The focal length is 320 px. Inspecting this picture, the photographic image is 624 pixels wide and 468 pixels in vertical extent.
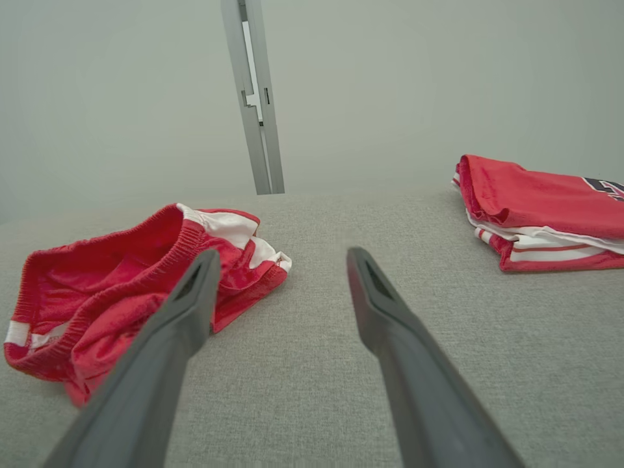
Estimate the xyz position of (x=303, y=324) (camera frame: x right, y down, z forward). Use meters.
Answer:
(-0.007, 0.074, 0.263)

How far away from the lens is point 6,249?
0.431 m

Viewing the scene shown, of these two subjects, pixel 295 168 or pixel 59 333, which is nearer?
pixel 59 333

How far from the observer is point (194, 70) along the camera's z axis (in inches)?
27.56

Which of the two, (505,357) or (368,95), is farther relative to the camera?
(368,95)

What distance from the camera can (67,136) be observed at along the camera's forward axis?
792mm

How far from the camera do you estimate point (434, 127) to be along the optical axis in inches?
29.34

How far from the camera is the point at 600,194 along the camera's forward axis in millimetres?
366

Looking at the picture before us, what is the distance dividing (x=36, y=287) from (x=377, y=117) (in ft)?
2.287

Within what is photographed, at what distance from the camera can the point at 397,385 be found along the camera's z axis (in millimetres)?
69

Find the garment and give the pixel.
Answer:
[115,292]

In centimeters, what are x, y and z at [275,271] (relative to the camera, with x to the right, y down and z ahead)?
(-3.2, 3.3, 28.0)

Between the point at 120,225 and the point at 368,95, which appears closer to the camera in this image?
the point at 120,225

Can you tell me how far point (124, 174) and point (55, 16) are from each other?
39.5cm

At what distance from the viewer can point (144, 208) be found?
19.81 inches

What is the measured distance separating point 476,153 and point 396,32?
32.0 centimetres

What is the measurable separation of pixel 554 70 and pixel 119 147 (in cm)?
101.0

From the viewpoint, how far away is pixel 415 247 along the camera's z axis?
34.4cm
